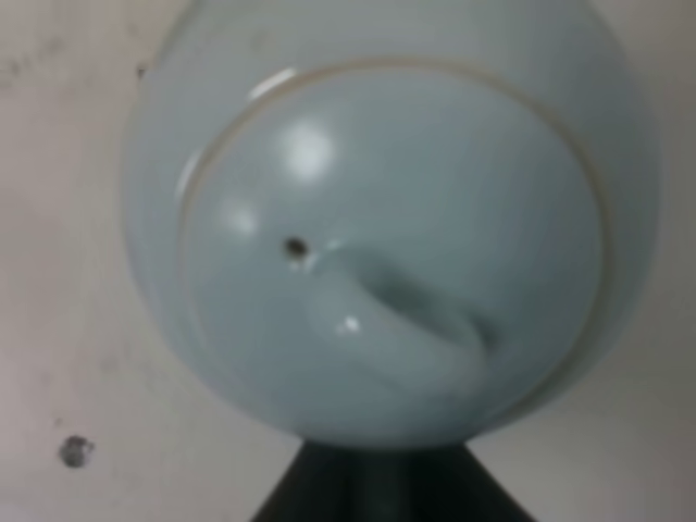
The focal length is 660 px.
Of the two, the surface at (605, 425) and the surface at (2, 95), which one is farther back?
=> the surface at (605, 425)
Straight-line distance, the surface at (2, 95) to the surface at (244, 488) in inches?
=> ~5.6 inches
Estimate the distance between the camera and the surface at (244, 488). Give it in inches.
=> ~8.6 inches
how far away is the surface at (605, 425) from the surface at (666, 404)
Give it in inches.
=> ~1.0 inches
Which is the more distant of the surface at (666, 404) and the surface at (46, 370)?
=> the surface at (666, 404)
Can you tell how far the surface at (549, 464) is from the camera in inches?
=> ~9.2 inches
